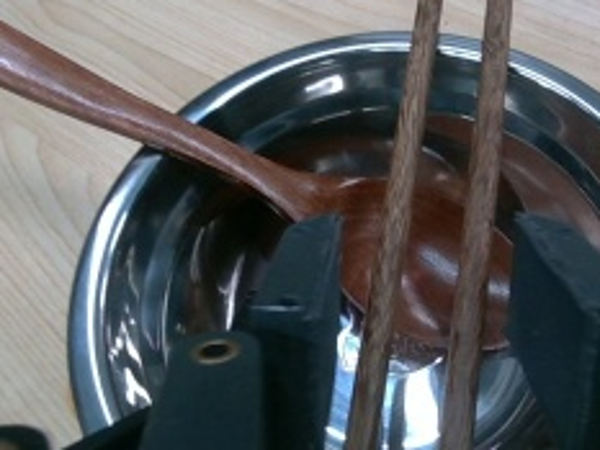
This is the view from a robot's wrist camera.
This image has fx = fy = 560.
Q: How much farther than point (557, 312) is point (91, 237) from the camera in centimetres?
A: around 6.0 centimetres
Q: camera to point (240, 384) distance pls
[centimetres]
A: around 6.5 centimetres
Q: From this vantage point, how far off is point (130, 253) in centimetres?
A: around 13.5 centimetres
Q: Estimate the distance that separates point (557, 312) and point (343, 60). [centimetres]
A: around 9.9 centimetres
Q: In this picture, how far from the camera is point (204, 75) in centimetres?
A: around 22.8 centimetres
